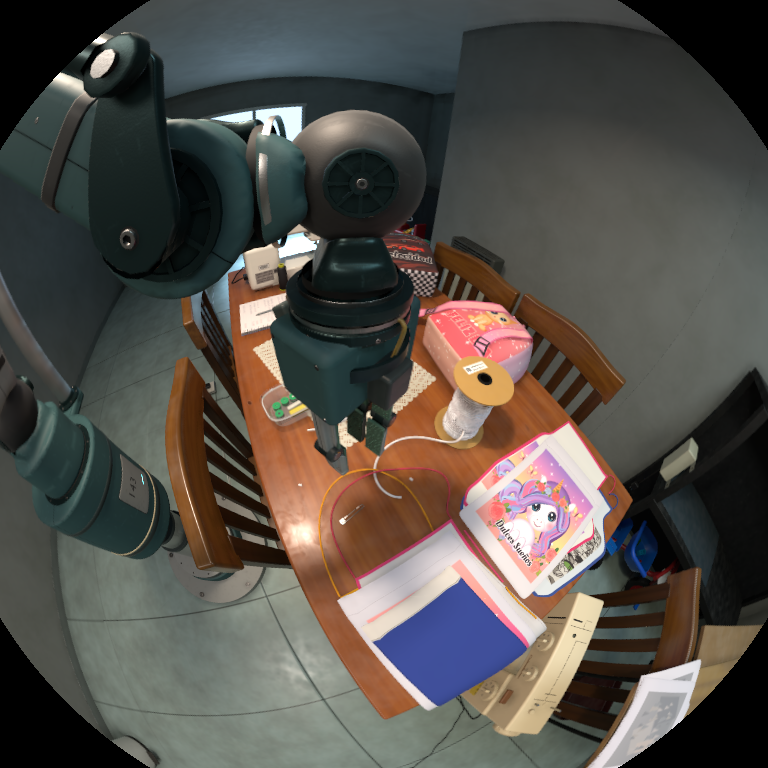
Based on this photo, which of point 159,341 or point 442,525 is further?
point 159,341

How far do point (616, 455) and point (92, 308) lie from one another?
4917mm

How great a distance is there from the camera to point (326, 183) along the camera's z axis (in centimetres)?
9.5

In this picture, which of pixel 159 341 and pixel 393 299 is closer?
pixel 393 299

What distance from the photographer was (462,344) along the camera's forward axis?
641 millimetres

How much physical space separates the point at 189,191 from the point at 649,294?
5.015 feet

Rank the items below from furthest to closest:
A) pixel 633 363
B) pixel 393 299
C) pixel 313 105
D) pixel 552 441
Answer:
1. pixel 313 105
2. pixel 633 363
3. pixel 552 441
4. pixel 393 299

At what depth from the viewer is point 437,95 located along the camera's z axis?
246.5 centimetres

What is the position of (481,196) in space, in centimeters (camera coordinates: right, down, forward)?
(65.9, -126.8, 144.6)

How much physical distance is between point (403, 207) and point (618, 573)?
201.1cm

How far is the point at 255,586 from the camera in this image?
86.3 cm

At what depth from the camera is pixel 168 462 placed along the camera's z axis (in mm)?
319

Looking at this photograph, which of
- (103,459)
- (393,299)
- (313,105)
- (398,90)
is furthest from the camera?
(398,90)

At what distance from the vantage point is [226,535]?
33.8 centimetres

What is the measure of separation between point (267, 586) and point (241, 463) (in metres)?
0.744

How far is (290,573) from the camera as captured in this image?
3.117ft

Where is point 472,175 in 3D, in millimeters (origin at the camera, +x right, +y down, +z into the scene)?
(611, -1441, 1415)

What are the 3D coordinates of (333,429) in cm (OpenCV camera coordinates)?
(-4.7, 4.3, 24.9)

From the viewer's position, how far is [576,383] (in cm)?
71.0

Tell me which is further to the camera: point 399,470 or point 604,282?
point 604,282

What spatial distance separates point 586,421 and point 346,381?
171.7 centimetres

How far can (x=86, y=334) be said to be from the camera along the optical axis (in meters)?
1.584

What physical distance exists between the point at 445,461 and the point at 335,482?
0.235m
